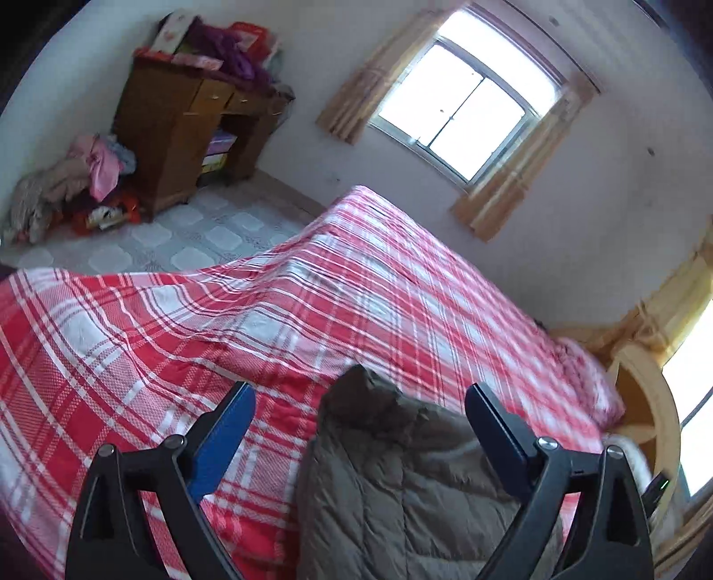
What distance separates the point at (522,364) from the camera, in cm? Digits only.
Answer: 78.5
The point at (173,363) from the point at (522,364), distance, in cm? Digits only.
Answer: 93.3
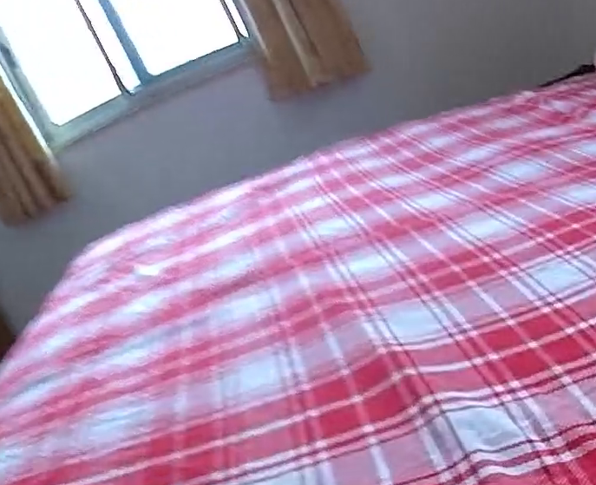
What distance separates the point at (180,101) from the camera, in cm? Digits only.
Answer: 203.2
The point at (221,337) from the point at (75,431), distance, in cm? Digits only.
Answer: 19.3
